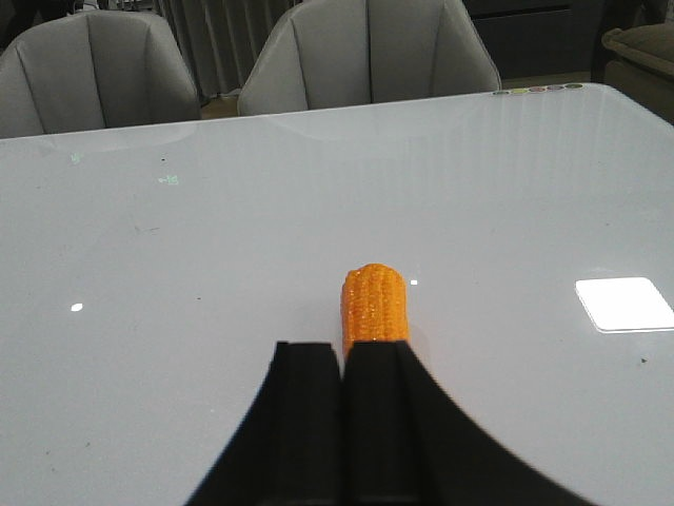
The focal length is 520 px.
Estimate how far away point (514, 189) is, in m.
0.556
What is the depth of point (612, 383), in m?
0.320
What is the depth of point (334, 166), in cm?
66.8
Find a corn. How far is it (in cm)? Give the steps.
Location: (373, 290)
Opposite edges: (342, 311), (406, 306)
Size in the image = √((406 − 342)² + (311 − 306)²) = 64 px
Real size ≈ 4.2 cm
Distance = focal length × real size ÷ size in the image = 520 × 4.2 ÷ 64 = 34.1 cm
